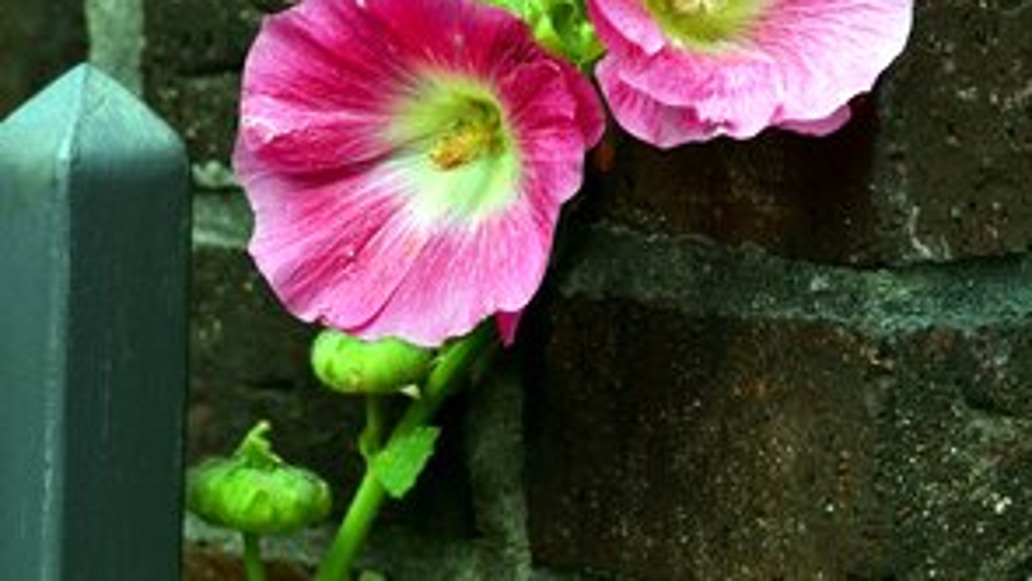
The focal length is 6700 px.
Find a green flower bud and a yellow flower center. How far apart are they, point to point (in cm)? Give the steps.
Green flower bud: pixel (257, 488), depth ≈ 162.7 cm
Yellow flower center: pixel (456, 148), depth ≈ 159.0 cm
Gap in the image plane ≈ 9.7 cm
Depth gap = 162.7 - 159.0 = 3.7 cm
Distance = sqrt(gap in the image plane^2 + depth gap^2) = sqrt(9.7^2 + 3.7^2) = 10.4 cm
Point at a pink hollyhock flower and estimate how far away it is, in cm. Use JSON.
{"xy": [407, 152], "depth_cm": 159.9}
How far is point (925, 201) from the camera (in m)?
1.574
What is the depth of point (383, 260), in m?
1.587
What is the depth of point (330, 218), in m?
1.591
